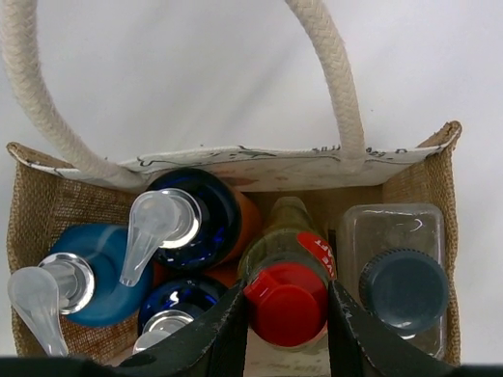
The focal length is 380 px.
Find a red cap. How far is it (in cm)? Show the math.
Pixel: (288, 294)
Edge pixels: (285, 263), (285, 346)
Size in the image = 346 - 263 = 83 px
Physical size ~ 2.8 cm
Distance = focal length * physical size / size in the image = 380 * 2.8 / 83 = 12.8 cm
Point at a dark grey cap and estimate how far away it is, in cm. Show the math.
Pixel: (404, 283)
Edge pixels: (369, 261), (441, 314)
Size in the image = sqrt((441 - 369)**2 + (314 - 261)**2) = 89 px
Physical size ~ 3.6 cm
Distance = focal length * physical size / size in the image = 380 * 3.6 / 89 = 15.4 cm
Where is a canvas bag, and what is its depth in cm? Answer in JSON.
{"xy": [86, 188], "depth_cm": 22.6}
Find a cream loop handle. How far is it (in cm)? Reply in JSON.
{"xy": [23, 52], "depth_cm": 11.4}
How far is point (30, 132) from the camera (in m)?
0.333
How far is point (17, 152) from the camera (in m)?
0.174
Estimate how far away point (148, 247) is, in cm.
15.2
